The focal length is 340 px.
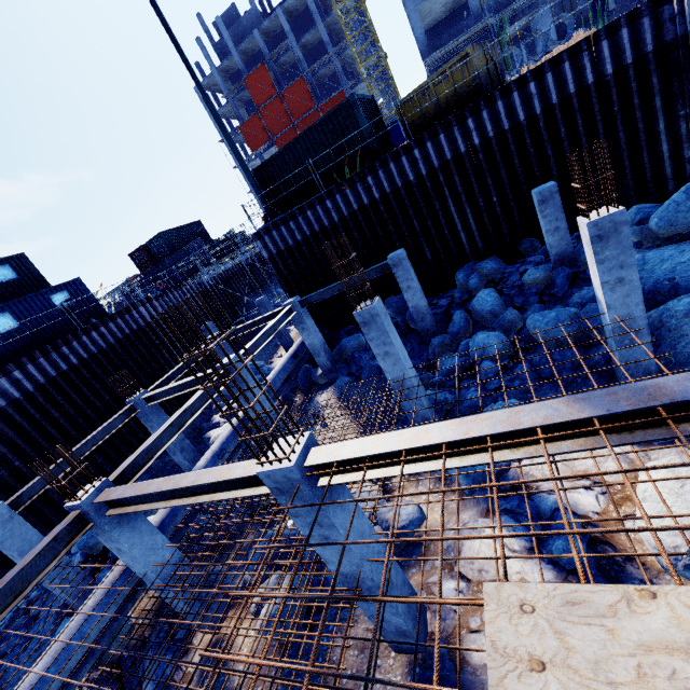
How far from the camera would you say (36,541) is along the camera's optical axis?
30.7 feet

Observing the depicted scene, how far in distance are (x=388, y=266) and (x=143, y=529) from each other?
1079 centimetres

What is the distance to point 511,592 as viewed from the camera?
2086 millimetres

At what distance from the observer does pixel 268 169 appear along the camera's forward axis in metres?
16.4

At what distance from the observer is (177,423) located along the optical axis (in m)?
8.76

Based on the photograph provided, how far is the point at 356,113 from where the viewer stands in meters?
13.8

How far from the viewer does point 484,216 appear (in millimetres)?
13383

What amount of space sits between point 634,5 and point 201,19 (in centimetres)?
5534

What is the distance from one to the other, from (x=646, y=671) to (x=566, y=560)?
15.0 ft

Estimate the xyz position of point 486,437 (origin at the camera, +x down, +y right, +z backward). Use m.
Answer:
(0.94, 1.44, -3.50)

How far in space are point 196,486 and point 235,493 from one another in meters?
0.79

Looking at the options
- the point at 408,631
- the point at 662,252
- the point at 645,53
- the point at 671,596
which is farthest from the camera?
the point at 645,53

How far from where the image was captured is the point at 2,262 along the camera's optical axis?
18.5 meters

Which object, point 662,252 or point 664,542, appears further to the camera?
point 662,252

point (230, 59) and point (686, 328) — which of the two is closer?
point (686, 328)

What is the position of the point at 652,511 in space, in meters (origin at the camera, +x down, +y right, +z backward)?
(2.24, 4.13, -4.63)

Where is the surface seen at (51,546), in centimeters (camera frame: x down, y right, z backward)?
(352, -514, -604)

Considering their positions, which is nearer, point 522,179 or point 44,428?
point 522,179

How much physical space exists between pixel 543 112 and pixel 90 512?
16544 mm

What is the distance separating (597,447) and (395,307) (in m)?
12.5

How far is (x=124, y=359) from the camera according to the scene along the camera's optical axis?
17.6m

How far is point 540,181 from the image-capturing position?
12.4 m

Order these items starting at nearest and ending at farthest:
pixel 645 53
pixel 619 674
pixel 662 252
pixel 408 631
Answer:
1. pixel 619 674
2. pixel 408 631
3. pixel 662 252
4. pixel 645 53
